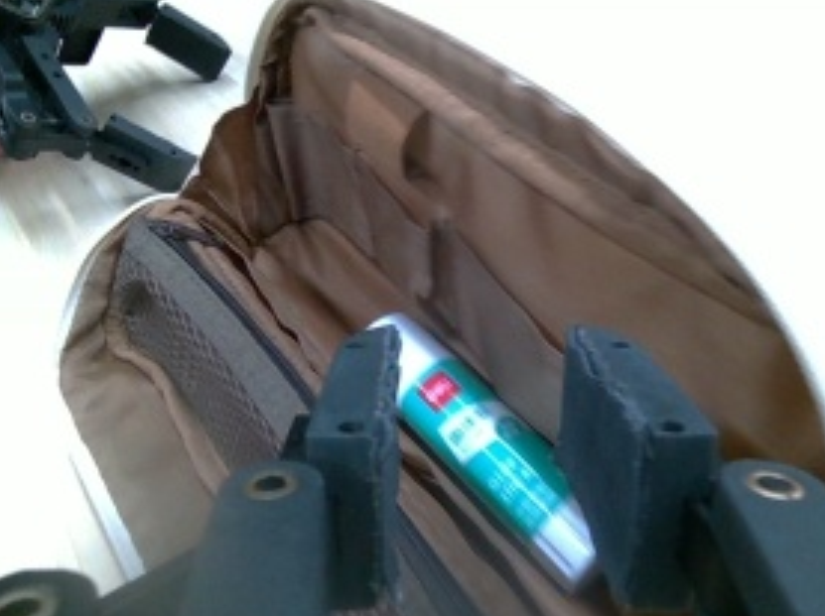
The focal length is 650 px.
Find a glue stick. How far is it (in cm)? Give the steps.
Pixel: (472, 430)
Opposite edges: (457, 472), (515, 416)
Span in the image = sqrt((515 - 457)^2 + (472 - 416)^2) = 81 px
Physical span: about 2.2 cm
Depth = focal length * physical span / span in the image = 650 * 2.2 / 81 = 17.7 cm
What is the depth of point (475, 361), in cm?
19.0
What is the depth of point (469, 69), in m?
0.146
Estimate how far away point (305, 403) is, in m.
0.168
